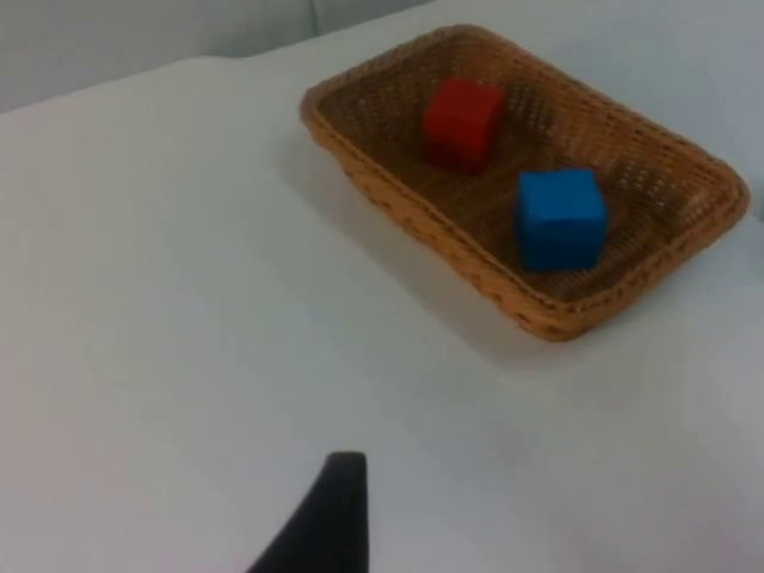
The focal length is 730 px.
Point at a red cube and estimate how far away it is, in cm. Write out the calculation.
Location: (462, 114)
Endpoints: (450, 167), (471, 82)
Span in pixels = sqrt((471 - 450)^2 + (167 - 82)^2) = 88 px
Actual span: about 6.7 cm
Depth = focal length * actual span / span in pixels = 730 * 6.7 / 88 = 55.6 cm
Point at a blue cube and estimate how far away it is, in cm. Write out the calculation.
Location: (561, 217)
Endpoints: (557, 173), (563, 269)
Span in pixels = sqrt((563 - 557)^2 + (269 - 173)^2) = 96 px
Actual span: about 6.7 cm
Depth = focal length * actual span / span in pixels = 730 * 6.7 / 96 = 50.9 cm
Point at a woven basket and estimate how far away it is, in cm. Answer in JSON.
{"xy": [672, 197], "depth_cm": 53.2}
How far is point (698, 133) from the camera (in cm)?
63.5
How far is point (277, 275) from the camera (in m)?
0.537
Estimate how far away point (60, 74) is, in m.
0.676
